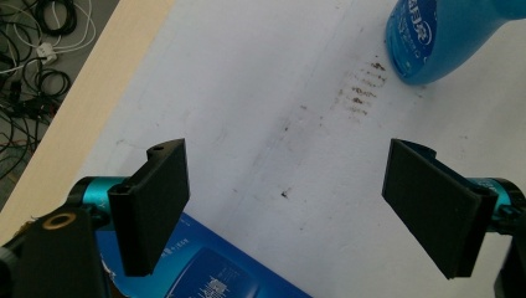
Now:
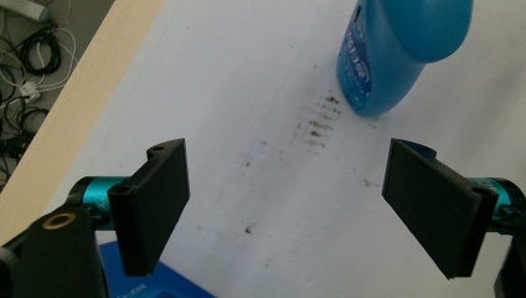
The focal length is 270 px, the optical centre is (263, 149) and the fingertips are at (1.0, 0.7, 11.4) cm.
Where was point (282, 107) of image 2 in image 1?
[324, 72]
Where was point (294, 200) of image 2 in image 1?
[332, 167]
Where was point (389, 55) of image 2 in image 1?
[467, 11]
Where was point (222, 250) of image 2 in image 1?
[258, 212]
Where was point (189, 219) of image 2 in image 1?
[225, 180]
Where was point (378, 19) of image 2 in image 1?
out of view
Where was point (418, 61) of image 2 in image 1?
[506, 16]
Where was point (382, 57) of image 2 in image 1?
[456, 15]
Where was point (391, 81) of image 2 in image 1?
[457, 43]
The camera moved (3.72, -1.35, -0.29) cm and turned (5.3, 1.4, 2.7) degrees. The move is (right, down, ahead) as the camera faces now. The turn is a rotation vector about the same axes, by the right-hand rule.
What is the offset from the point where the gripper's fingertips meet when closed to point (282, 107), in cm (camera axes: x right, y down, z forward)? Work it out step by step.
Match in image 1: (324, 72)
Lens distortion: small
With the camera's turn undone = (324, 72) rotated by (-5.3, -1.4, -2.7) degrees = (313, 96)
Shift in x = 313 − 282 = 31 px
Pixels from centre = 313 − 263 = 50 px
Depth = (focal length × move right − pixels from centre × move ahead) / shift = (270 × 3.72 − 50 × (-0.29)) / 31 = (1004.4 − (-14.5)) / 31 = 1018.9 / 31 = 32.9 cm
Right of the camera = (x − centre x) × depth / focal length = (282 − 263) × 32.9 / 270 = 2.3 cm
Down from the camera = (y − centre y) × depth / focal length = (107 − 149) × 32.9 / 270 = -5.1 cm
Offset = (right, down, depth) − fingertips = (2.3, -5.1, 32.9) − (1.0, 0.7, 11.4) = (1.3, -5.8, 21.5) cm
Between the fingers? no
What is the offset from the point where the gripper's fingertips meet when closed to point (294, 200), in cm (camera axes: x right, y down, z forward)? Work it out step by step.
Match in image 1: (332, 167)
Lens distortion: small
With the camera's turn undone = (332, 167) rotated by (-5.3, -1.4, -2.7) degrees = (327, 189)
Shift in x = 327 − 294 = 33 px
Pixels from centre = 327 − 263 = 64 px
Depth = (focal length × move right − pixels from centre × move ahead) / shift = (270 × 3.72 − 64 × (-0.29)) / 33 = (1004.4 − (-18.56)) / 33 = 1022.96 / 33 = 31.0 cm
Right of the camera = (x − centre x) × depth / focal length = (294 − 263) × 31.0 / 270 = 3.6 cm
Down from the camera = (y − centre y) × depth / focal length = (200 − 149) × 31.0 / 270 = 5.9 cm
Offset = (right, down, depth) − fingertips = (3.6, 5.9, 31.0) − (1.0, 0.7, 11.4) = (2.6, 5.2, 19.6) cm
Between the fingers? no
